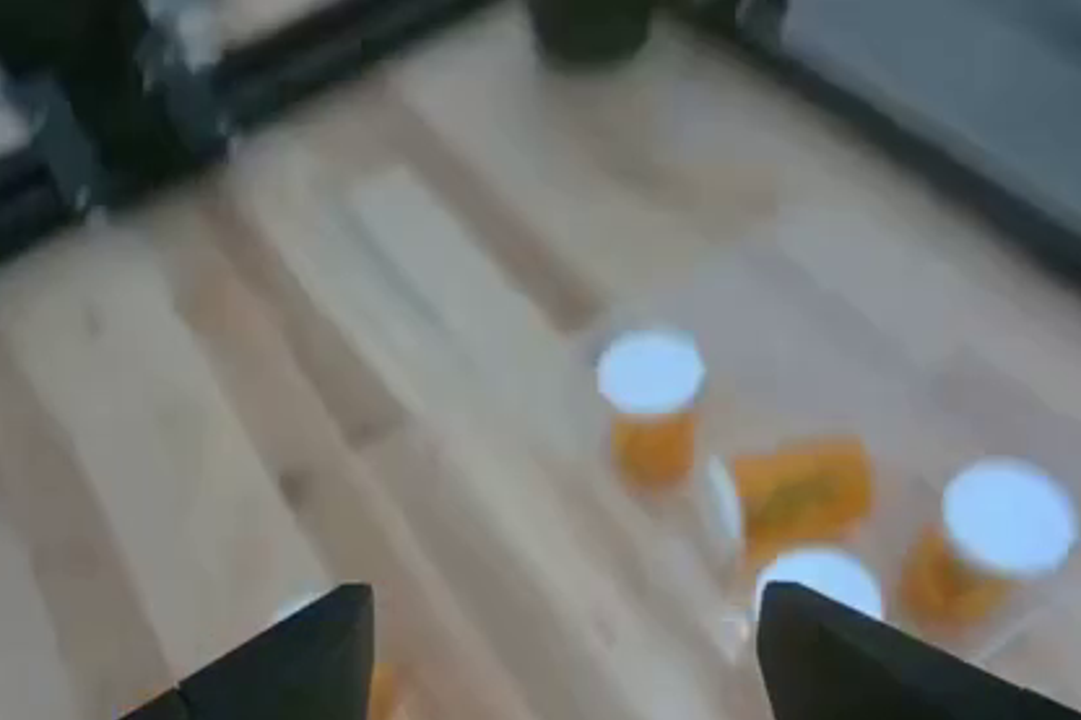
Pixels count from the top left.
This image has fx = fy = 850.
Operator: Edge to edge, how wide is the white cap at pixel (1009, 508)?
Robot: 45 millimeters
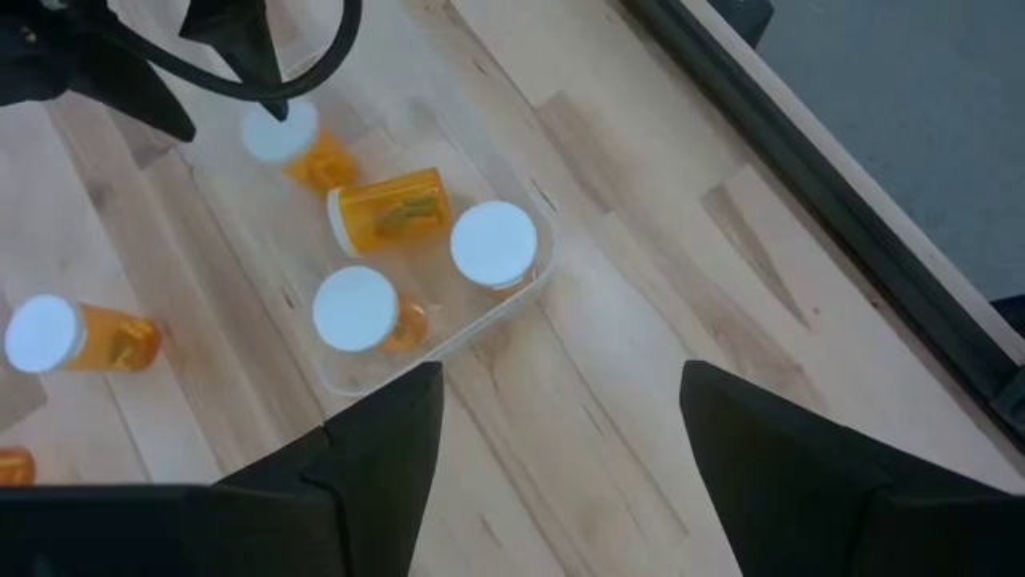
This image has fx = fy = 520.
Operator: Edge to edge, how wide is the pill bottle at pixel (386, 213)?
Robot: 43 millimeters
